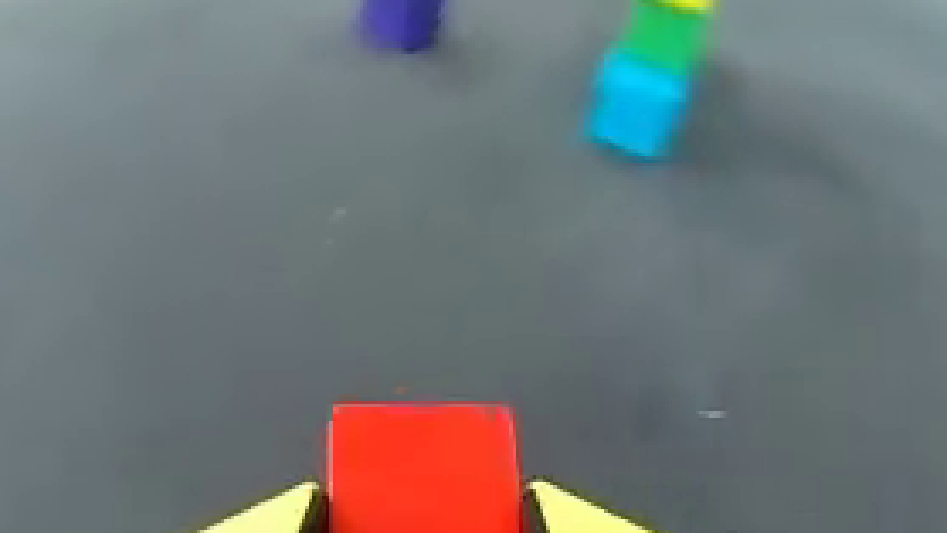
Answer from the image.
distant one of the purple cube seen at [402, 1], the green cube seen at [666, 39]: The purple cube
estimated depth of the red cube seen at [422, 476]: 4 inches
distance from the red cube seen at [422, 476] to the purple cube seen at [402, 1]: 9 inches
